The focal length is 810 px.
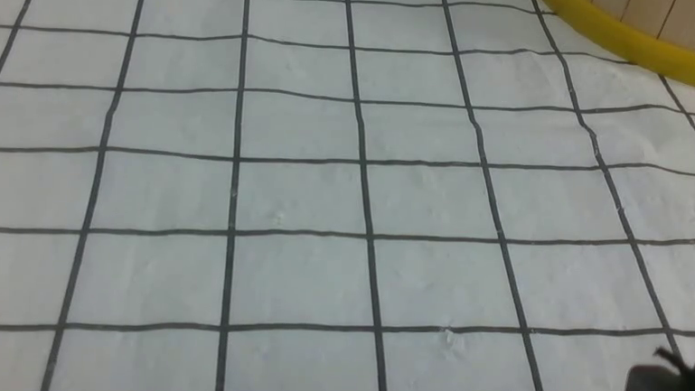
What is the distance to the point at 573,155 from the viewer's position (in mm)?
328

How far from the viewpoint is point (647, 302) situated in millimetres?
275

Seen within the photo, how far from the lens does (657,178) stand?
32.3 centimetres

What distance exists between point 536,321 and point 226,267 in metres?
0.10

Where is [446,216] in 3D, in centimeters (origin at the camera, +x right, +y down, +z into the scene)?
(3.6, 0.8, 29.5)

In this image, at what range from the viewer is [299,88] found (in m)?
0.34

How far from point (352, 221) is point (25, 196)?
0.370ft

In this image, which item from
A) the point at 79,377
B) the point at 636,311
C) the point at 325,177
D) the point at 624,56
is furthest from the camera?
the point at 624,56

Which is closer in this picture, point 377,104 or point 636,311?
point 636,311

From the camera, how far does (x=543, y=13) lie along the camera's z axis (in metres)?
0.41

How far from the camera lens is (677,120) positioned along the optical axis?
1.157 ft

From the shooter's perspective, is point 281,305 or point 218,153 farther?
point 218,153

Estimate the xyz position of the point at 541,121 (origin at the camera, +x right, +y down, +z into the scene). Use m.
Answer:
(0.082, -0.031, 0.343)

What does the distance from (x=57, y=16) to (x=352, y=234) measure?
176mm

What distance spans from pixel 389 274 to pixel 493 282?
3.5 centimetres

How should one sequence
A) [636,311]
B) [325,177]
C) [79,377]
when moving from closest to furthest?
[79,377], [636,311], [325,177]

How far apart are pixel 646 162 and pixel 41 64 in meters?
0.25

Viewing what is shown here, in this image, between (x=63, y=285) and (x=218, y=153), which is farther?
(x=218, y=153)

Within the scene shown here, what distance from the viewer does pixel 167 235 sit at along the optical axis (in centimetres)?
27.6

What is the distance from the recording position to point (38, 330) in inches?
9.58

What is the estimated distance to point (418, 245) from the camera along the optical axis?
28.4cm

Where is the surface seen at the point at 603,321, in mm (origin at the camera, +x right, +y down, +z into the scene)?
(84, 41, 267)

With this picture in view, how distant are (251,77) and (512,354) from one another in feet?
0.54
